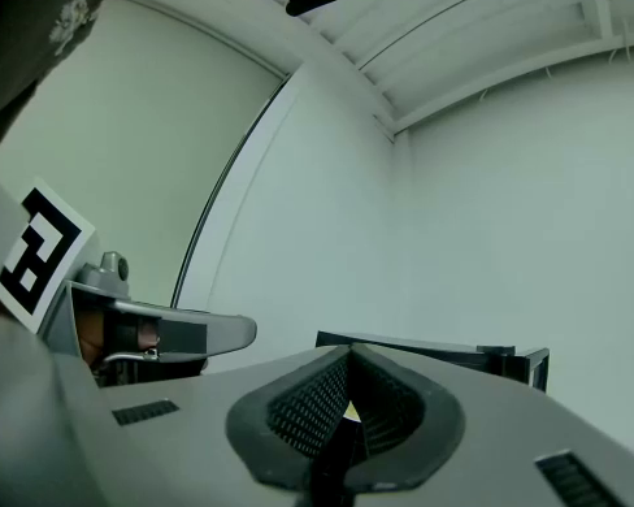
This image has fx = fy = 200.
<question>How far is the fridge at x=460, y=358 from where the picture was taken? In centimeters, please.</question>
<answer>27 cm.</answer>
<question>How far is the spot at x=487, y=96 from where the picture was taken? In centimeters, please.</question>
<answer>86 cm.</answer>
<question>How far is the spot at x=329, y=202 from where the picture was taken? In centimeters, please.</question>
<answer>101 cm.</answer>
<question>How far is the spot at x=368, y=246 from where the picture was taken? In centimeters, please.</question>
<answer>112 cm.</answer>
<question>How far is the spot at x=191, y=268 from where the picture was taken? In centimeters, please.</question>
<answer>64 cm.</answer>
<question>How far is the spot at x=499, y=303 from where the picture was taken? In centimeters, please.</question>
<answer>65 cm.</answer>
